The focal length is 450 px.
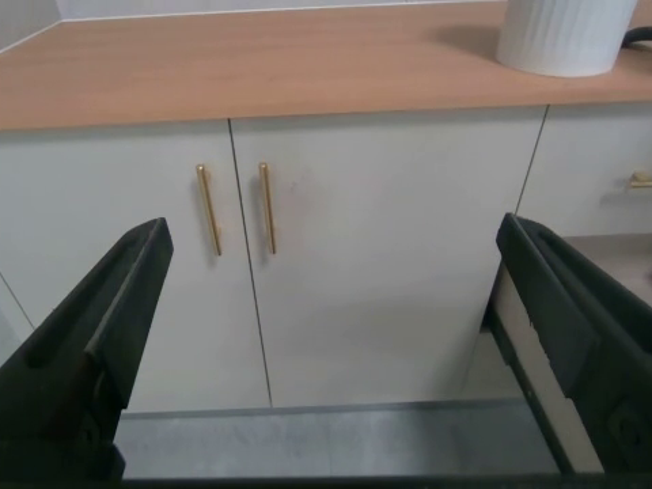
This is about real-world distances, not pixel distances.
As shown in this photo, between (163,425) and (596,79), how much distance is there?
3.570 feet

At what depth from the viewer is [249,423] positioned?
1.055 meters

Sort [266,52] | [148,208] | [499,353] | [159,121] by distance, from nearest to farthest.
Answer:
1. [159,121]
2. [148,208]
3. [266,52]
4. [499,353]

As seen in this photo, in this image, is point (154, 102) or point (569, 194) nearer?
point (154, 102)

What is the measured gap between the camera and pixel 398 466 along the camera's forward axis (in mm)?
972

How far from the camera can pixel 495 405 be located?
1.101m

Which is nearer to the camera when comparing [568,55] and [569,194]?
[568,55]

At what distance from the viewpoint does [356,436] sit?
1034mm

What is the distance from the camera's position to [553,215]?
0.698 meters

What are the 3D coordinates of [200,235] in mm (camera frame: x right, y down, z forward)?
(-193, -13, 668)

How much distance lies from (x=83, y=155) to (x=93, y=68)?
0.625 feet

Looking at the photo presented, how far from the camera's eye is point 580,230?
719 mm

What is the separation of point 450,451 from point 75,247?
883mm

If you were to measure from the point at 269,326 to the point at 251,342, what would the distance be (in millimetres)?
56

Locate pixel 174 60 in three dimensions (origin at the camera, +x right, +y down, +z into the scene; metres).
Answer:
(-0.247, -0.298, 0.706)

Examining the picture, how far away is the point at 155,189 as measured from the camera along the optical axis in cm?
61.3

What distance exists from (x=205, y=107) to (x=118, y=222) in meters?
0.230

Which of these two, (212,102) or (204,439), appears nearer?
(212,102)

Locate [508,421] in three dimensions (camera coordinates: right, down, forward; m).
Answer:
(0.431, 0.422, 1.068)

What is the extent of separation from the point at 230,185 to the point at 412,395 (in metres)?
0.630

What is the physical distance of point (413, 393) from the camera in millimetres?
966

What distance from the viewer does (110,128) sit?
553 mm

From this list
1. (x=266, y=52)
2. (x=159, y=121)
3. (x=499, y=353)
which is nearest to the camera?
(x=159, y=121)
